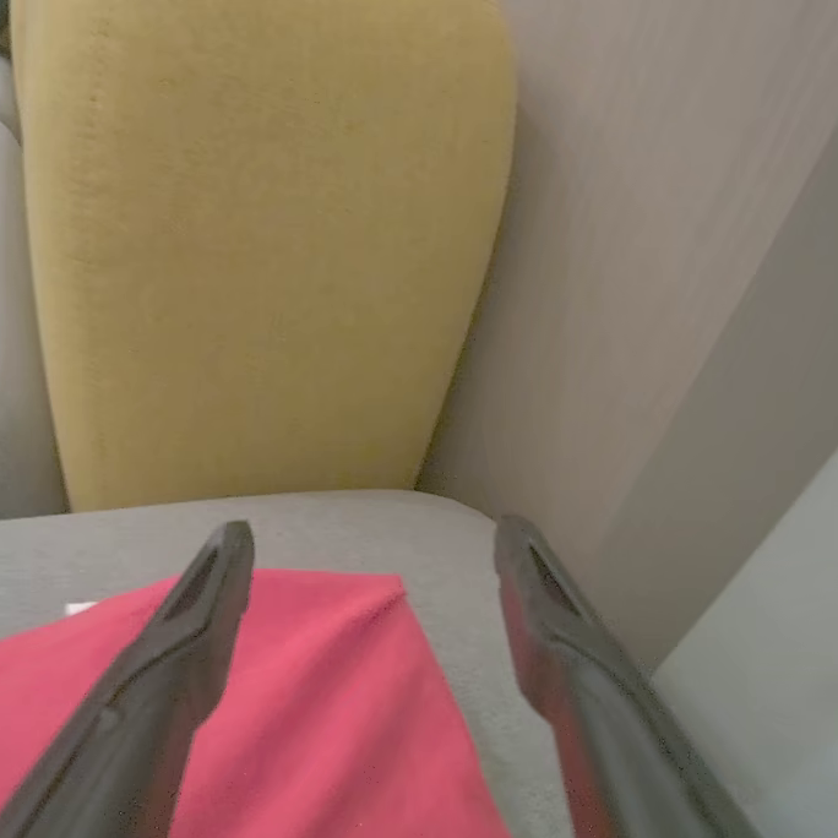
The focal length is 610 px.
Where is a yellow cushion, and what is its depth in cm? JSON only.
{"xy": [254, 246], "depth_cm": 35.7}
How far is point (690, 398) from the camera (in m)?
0.34
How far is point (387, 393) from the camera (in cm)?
46.6
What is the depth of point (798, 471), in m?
0.36
